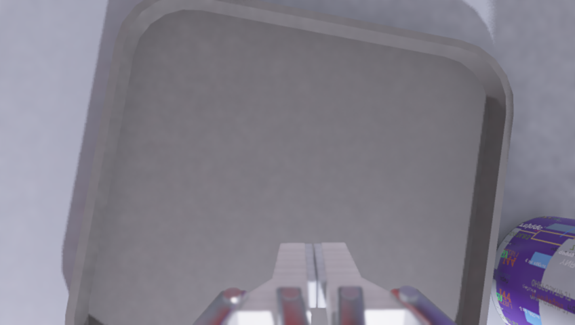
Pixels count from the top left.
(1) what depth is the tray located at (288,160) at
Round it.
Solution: Approximately 8 inches.
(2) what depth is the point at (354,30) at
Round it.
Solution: Approximately 8 inches.
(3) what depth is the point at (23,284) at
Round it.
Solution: Approximately 8 inches.
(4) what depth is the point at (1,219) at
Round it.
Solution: Approximately 8 inches.
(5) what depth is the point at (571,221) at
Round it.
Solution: Approximately 8 inches.
